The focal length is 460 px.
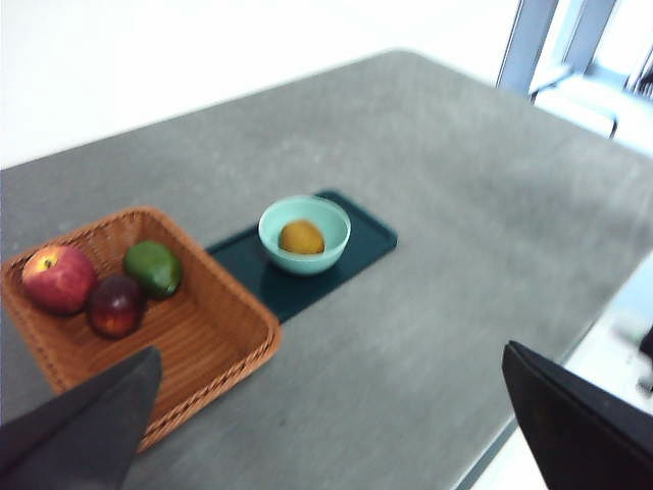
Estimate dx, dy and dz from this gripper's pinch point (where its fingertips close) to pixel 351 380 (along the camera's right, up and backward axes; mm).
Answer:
(18, -120, -392)

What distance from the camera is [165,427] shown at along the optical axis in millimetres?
400

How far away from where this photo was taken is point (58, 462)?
84mm

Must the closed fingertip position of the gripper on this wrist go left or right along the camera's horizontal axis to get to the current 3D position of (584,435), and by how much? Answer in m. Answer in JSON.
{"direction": "right", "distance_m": 0.046}

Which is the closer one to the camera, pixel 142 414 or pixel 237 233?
pixel 142 414

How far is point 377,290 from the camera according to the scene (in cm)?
61.8

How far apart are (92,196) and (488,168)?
677mm

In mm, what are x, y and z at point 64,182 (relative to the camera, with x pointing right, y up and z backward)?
(-424, 99, -734)

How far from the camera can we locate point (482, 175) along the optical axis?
2.780ft

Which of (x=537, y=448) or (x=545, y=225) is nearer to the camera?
(x=537, y=448)

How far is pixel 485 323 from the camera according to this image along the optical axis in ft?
1.938

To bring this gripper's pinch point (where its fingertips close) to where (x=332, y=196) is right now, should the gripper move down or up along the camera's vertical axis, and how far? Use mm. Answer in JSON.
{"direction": "up", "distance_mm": 110}

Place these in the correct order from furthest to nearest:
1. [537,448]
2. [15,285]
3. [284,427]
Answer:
[15,285] → [284,427] → [537,448]

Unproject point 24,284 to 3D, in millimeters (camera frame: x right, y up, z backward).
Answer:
(-330, -42, -497)

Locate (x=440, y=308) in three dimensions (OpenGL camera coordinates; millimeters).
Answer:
(138, -83, -602)

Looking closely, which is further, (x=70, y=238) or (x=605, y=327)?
(x=605, y=327)

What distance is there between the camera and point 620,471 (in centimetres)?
7.9

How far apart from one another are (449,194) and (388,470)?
1.583ft

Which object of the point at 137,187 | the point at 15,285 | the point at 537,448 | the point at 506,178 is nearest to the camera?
the point at 537,448

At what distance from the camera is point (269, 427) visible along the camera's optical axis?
469 mm

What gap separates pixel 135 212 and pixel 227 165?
237 mm

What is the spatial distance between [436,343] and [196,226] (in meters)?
0.381

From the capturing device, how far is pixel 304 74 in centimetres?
110.3

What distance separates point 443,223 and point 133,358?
664 millimetres

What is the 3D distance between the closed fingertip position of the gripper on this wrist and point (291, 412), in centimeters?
38.9

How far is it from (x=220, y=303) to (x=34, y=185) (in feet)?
1.377

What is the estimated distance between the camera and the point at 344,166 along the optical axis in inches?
32.82
